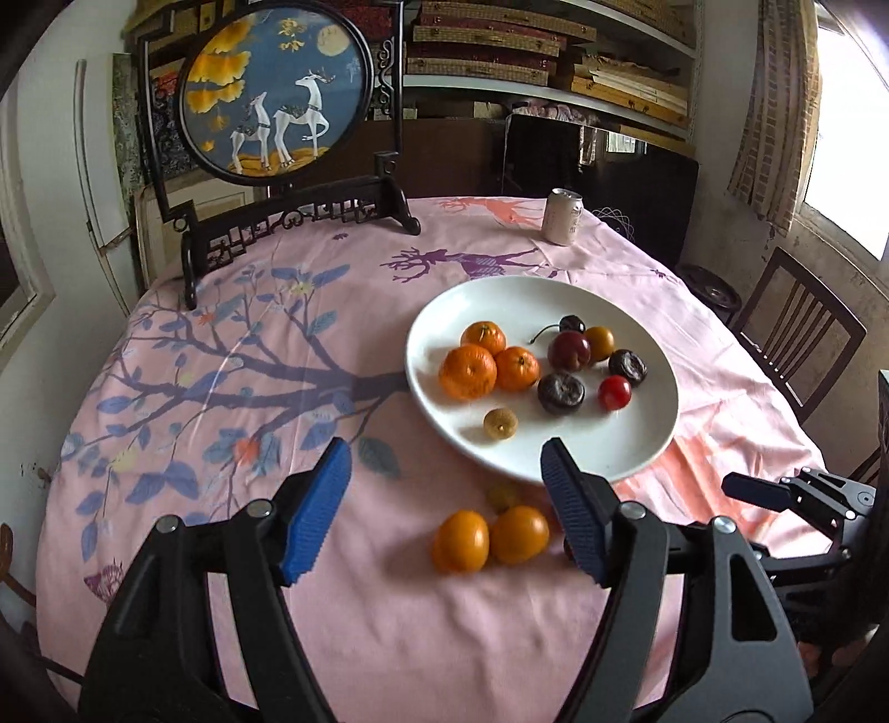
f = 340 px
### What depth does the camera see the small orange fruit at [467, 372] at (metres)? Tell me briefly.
0.261 metres.

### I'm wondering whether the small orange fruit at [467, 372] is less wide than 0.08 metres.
Yes.

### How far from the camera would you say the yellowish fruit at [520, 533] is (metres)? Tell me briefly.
Close to 0.176 metres.

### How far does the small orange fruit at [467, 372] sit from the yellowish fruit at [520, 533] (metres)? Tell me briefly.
Roughly 0.127 metres in a straight line.

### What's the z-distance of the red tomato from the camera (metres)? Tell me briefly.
Roughly 0.261 metres.

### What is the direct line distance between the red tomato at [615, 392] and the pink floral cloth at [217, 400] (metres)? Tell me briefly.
Approximately 0.358 metres.

